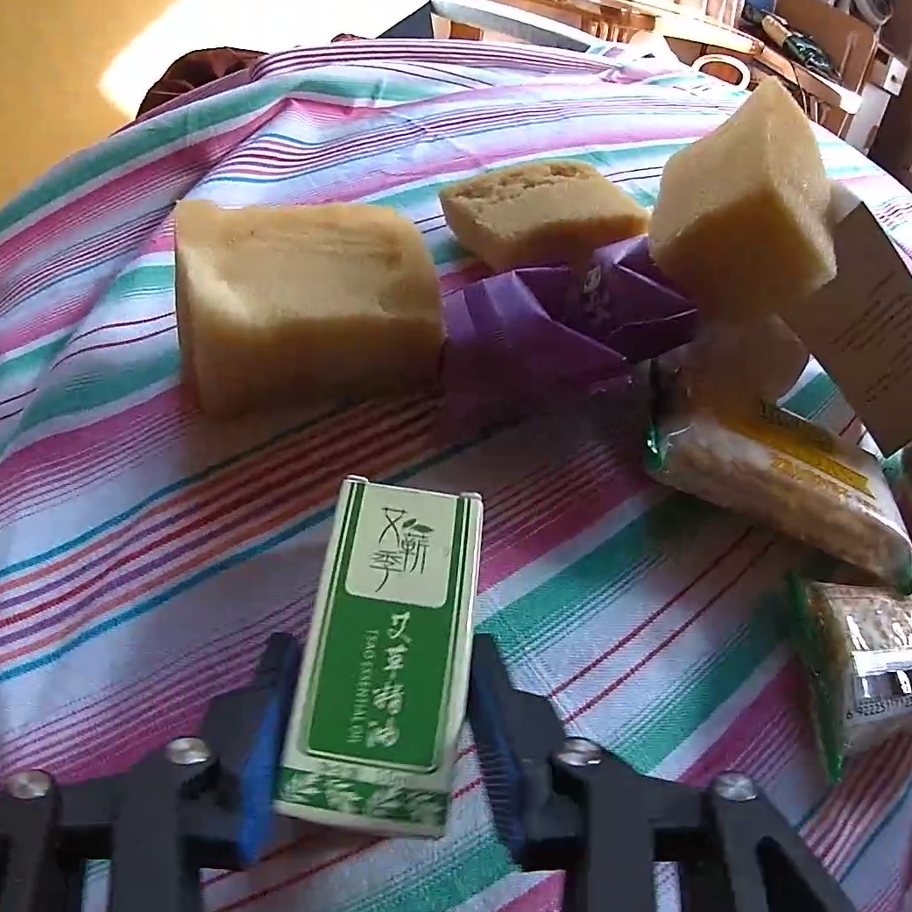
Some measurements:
Should the camera swing right or left to bring the striped cloth @ (77,557) toward the centre of the view?
left
If the photo were mistakenly rotated 180 degrees and then flipped top-to-bottom, which side of centre would the striped cloth @ (77,557) be on, left or right?
right
